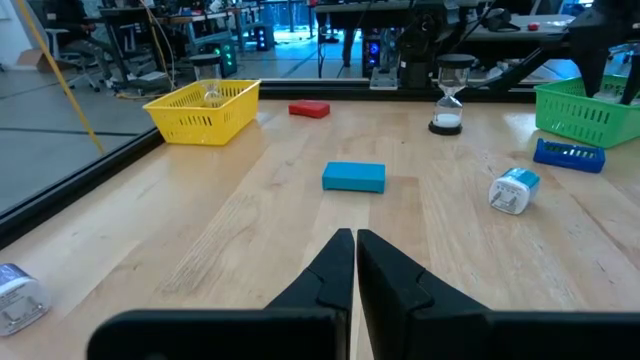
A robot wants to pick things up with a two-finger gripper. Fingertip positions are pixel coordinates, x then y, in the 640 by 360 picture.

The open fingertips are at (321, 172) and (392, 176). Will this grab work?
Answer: Yes

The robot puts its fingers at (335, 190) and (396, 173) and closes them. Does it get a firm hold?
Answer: No

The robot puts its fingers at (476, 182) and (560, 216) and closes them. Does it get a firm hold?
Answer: Yes

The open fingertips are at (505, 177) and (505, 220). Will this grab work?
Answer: Yes

